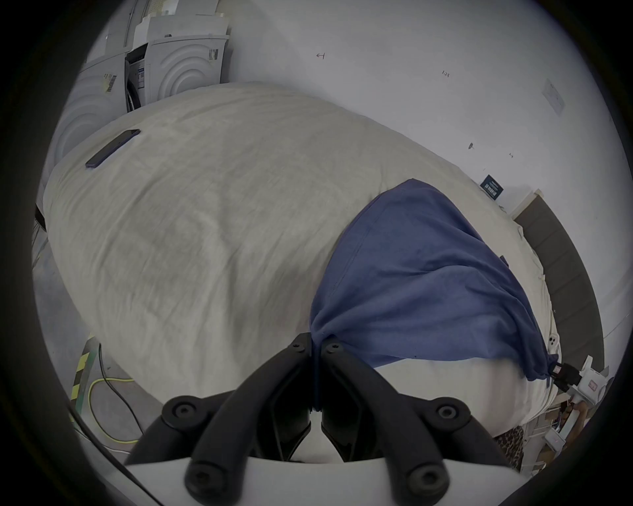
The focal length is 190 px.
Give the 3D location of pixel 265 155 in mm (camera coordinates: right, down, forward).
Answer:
(-91, -172, 290)

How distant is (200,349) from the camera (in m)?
0.128

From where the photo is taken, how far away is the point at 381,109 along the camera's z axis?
786 millimetres

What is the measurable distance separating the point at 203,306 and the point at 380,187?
0.340 metres

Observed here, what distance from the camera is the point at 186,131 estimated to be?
28.4cm

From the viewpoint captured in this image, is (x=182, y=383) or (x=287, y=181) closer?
(x=182, y=383)

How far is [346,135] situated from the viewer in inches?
17.50

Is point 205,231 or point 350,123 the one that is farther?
point 350,123

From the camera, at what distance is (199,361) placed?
12.2cm

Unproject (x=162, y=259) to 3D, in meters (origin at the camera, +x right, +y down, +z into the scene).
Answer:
(-0.163, 0.006, 0.153)

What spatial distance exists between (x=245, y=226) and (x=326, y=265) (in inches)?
4.05

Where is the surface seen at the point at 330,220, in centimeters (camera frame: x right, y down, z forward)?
(1.8, -4.5, 24.7)

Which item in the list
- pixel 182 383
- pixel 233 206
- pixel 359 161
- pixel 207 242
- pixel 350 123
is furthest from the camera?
pixel 350 123

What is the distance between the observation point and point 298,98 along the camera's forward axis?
2.086 feet

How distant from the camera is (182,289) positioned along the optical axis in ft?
0.482

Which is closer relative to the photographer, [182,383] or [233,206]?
[182,383]

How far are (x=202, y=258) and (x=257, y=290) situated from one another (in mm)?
68

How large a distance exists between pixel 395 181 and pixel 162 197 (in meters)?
0.431

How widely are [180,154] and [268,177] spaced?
0.180m

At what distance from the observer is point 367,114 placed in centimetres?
83.6

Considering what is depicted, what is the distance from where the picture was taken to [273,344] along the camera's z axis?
15.0 cm

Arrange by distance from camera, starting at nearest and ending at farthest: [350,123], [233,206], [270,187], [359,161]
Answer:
[233,206]
[270,187]
[359,161]
[350,123]

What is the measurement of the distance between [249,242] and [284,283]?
0.060 metres
